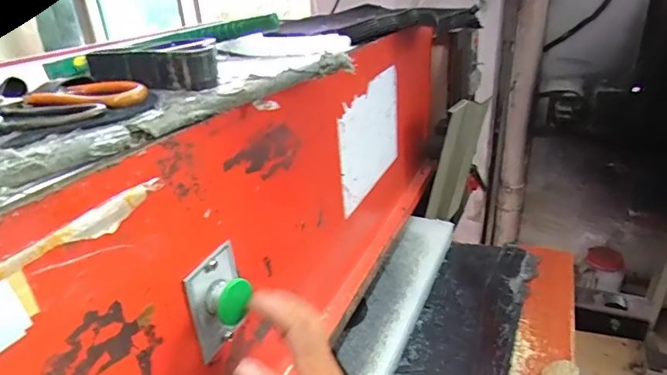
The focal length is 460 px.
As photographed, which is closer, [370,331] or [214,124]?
[214,124]

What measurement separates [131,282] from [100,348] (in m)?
0.044

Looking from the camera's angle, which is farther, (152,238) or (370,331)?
(370,331)

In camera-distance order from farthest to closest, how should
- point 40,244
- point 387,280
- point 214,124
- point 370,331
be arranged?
point 387,280, point 370,331, point 214,124, point 40,244

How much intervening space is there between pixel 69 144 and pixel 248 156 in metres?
0.153

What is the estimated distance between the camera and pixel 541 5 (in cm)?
129.7

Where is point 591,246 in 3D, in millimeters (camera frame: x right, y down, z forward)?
(1244, 285, 2193)

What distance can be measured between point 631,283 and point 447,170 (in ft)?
5.478

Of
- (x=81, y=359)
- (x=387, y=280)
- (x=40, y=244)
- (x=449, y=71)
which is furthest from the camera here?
(x=449, y=71)

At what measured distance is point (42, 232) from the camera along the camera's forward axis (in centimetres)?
24.6

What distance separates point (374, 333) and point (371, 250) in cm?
14.6

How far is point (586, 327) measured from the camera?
0.753 m

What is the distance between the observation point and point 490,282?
76.8cm

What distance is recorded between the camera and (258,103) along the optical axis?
390 millimetres

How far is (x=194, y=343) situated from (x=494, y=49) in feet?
4.703

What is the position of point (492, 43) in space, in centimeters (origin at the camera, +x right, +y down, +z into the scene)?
(52.7, -47.6, 150.8)

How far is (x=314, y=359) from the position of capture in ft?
1.144

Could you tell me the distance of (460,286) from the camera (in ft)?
2.568

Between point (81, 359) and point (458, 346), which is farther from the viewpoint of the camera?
point (458, 346)

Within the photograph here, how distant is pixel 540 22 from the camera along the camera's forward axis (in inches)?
54.80

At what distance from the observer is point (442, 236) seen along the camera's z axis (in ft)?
2.810

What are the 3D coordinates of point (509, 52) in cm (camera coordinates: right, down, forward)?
(57.9, -44.4, 149.7)

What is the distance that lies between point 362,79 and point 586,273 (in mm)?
1962
